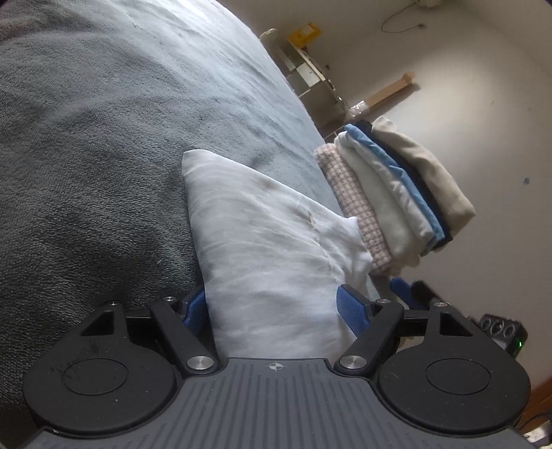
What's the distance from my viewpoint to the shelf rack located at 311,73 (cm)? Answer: 163.1 centimeters.
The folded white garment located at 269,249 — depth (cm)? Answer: 13.6 centimeters.
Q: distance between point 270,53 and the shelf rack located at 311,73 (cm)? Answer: 50.8 centimeters.
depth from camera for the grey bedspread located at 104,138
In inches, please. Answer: 4.5 inches.
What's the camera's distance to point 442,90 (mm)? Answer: 1514 millimeters.
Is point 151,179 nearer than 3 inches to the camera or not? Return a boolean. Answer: False
